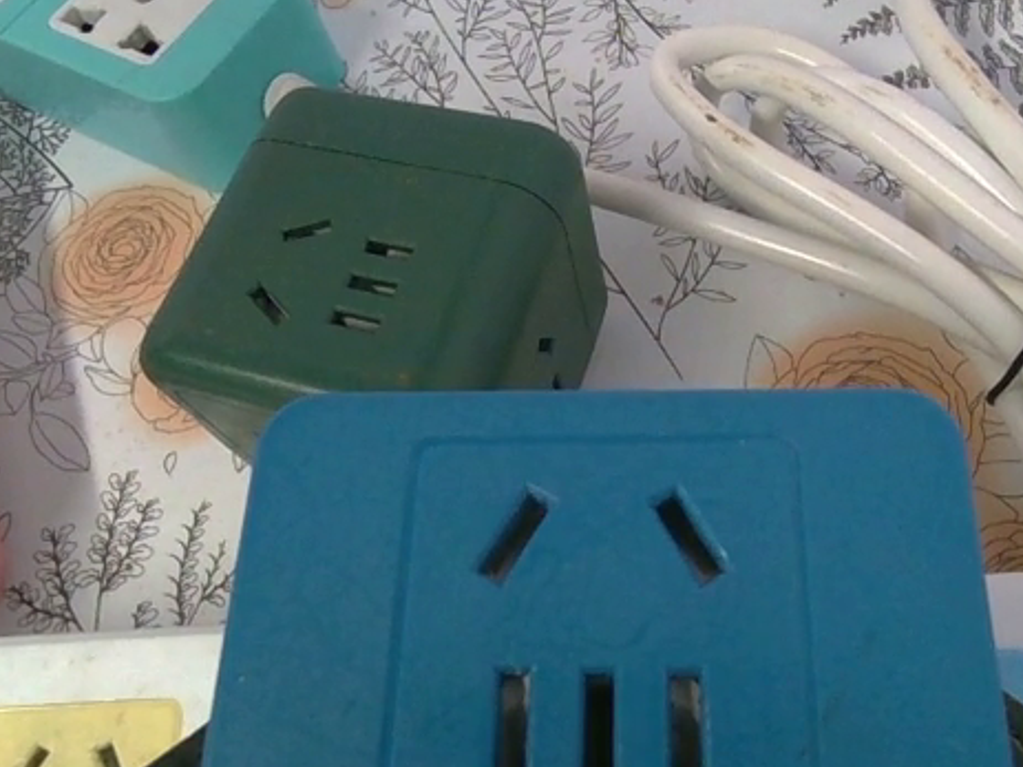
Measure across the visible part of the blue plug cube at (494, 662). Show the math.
Real span ≈ 5.8 cm
Opposite edges: (222, 662), (995, 662)
Span in the image = 995 - 222 = 773 px
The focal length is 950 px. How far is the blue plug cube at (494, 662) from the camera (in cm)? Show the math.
Distance from the camera = focal length · real span / span in the image = 950 · 5.8 / 773 = 7.1 cm
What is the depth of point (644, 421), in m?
0.078
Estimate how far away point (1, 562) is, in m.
0.187
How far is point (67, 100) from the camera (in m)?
0.225
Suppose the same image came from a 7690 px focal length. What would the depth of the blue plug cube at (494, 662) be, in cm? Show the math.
Distance from the camera = focal length · real span / span in the image = 7690 · 5.8 / 773 = 57.7 cm
